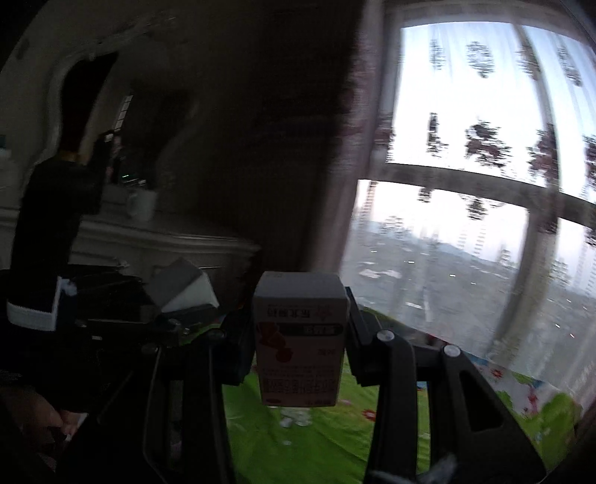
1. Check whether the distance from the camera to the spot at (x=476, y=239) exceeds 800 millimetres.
no
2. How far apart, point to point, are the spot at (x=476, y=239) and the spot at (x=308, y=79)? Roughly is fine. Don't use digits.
eight hundred fourteen millimetres
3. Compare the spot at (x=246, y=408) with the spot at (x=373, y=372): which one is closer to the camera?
the spot at (x=373, y=372)
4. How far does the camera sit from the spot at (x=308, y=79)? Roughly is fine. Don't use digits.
seven hundred thirty-nine millimetres
